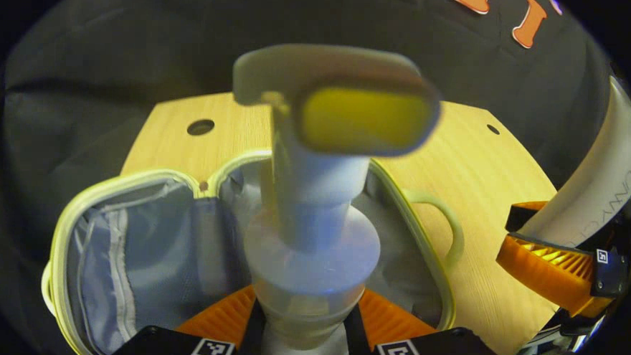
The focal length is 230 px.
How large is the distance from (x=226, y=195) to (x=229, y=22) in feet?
1.17

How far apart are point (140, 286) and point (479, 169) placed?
23.57 inches

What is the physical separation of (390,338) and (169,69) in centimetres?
53.9

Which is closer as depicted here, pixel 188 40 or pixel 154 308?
pixel 154 308

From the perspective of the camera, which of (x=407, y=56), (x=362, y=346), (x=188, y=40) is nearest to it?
(x=362, y=346)

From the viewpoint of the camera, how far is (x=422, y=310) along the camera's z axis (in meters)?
0.16

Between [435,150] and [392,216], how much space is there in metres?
0.27

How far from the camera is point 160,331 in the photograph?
2.20 inches

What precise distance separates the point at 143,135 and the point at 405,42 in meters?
0.61

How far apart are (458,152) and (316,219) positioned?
0.48 meters

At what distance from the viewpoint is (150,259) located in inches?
6.87

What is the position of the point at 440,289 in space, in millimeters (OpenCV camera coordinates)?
(113, 110, 156)

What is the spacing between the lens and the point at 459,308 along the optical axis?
0.20 meters

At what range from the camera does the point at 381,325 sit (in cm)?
8.3

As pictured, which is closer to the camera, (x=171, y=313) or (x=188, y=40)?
(x=171, y=313)

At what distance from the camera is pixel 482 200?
1.090ft

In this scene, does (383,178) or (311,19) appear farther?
(311,19)

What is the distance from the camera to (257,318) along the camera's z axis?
0.09m

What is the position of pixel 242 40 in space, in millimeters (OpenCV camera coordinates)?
(-136, -301, 346)

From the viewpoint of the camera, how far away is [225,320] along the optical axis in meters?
0.09

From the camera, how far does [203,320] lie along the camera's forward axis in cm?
8.0

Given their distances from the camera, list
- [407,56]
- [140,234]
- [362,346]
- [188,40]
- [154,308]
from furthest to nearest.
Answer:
[407,56] > [188,40] > [140,234] > [154,308] > [362,346]

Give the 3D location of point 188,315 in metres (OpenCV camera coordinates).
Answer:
(-0.112, 0.137, 0.143)
